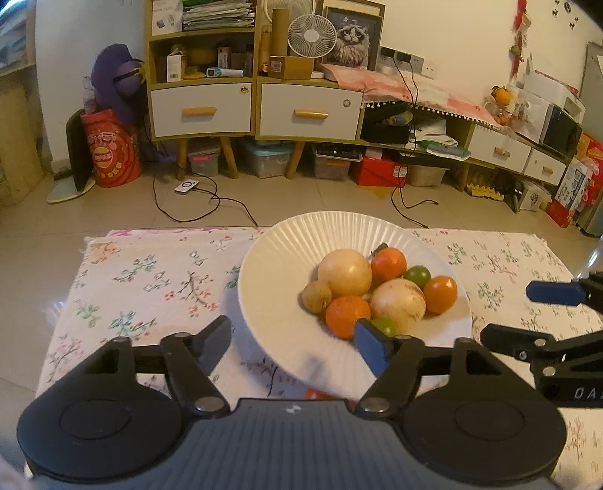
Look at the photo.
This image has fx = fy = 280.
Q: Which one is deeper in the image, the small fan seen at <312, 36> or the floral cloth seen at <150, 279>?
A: The small fan.
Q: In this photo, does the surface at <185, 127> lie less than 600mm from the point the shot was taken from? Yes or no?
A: No.
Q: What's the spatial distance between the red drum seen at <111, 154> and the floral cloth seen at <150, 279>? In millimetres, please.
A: ~978mm.
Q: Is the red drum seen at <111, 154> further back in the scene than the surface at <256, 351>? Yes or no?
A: Yes.
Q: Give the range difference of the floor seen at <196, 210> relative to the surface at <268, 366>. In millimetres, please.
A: ~687mm.
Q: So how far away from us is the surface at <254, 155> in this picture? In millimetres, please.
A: ~1037mm.
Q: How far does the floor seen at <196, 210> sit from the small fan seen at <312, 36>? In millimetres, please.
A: ~772mm.
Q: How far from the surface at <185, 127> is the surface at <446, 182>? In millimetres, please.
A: ~1230mm.
